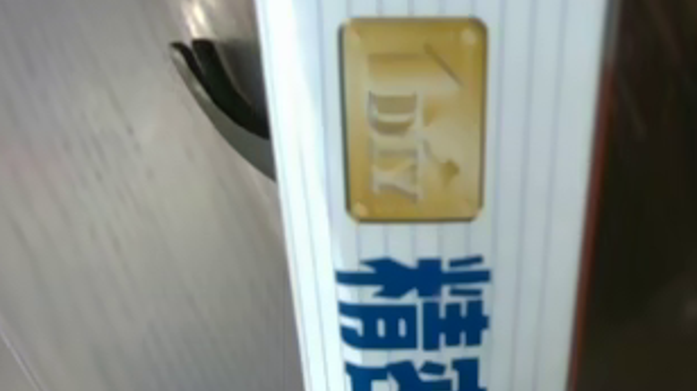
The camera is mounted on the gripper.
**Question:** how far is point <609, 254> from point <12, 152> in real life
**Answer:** 15.7 cm

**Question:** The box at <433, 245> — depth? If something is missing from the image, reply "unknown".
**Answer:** 5.5 cm

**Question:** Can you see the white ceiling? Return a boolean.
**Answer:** False

